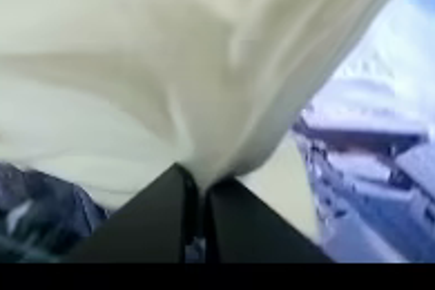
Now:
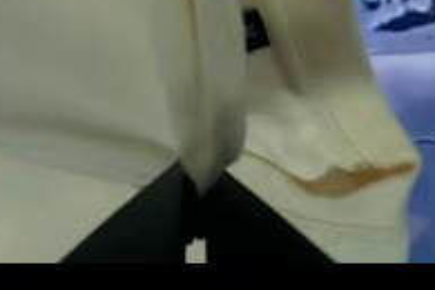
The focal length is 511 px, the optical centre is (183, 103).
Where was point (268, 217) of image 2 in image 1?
on the gripper
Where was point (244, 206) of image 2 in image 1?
on the gripper
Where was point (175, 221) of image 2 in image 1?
on the gripper
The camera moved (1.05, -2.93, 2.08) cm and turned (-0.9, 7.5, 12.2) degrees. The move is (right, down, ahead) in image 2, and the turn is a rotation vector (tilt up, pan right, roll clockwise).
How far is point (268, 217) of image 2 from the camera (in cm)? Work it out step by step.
Same point in image 1: it moves with the camera, so can't triangulate
Depth by eye ~ 12.0 cm
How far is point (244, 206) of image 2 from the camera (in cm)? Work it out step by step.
Same point in image 1: it moves with the camera, so can't triangulate
Depth by eye ~ 12.6 cm
